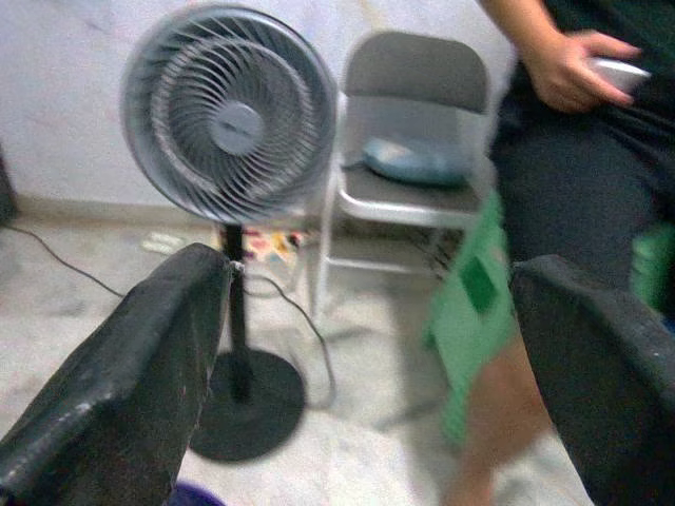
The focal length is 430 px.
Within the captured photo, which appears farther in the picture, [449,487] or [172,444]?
[449,487]

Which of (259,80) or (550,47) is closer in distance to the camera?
(259,80)

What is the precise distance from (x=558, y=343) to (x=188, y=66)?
501mm

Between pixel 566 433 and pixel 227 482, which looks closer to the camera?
pixel 566 433

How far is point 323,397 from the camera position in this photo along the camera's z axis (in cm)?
96.7

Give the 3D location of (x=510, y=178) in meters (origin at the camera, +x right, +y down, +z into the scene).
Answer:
(0.264, -0.110, 0.647)

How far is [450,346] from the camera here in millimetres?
963

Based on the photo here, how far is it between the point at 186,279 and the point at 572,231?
57.3 centimetres

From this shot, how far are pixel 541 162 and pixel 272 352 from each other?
72.0 centimetres

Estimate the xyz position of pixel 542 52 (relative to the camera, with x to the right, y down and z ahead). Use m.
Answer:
(0.287, -0.278, 0.593)

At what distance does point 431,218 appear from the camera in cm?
98.5

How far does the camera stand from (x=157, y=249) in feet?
4.345

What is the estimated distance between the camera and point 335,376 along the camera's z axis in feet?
3.334

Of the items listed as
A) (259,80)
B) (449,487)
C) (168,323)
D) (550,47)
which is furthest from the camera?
(449,487)

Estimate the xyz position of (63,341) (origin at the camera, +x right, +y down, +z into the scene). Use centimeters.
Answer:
(-64.3, 21.2, 100.5)

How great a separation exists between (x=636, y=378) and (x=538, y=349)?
31mm

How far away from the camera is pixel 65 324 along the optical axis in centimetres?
104.7

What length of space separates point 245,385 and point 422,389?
41.7cm

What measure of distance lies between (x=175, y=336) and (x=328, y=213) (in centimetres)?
102.7

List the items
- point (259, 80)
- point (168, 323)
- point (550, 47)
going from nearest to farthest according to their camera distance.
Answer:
point (168, 323) → point (259, 80) → point (550, 47)

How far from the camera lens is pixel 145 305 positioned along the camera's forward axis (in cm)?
6.8

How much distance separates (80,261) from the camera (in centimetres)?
123.3

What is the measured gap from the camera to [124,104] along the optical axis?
0.469 m
